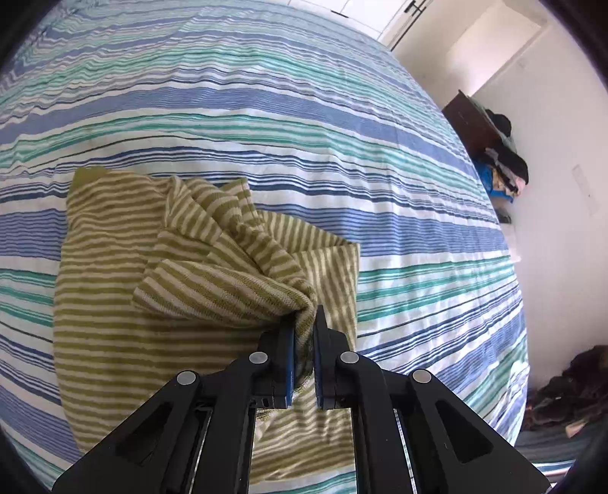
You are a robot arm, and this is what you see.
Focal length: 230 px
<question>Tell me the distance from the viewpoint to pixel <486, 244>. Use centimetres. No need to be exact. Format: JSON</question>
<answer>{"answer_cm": 35}</answer>
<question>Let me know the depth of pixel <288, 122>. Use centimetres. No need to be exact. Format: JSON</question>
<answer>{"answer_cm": 26}</answer>
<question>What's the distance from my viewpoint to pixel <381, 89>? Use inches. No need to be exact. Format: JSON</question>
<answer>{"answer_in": 17}</answer>
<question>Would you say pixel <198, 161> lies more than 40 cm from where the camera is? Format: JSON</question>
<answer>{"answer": false}</answer>
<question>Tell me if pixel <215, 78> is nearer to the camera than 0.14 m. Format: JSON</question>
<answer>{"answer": false}</answer>
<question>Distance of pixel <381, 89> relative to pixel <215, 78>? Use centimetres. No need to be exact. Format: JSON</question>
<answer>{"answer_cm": 39}</answer>
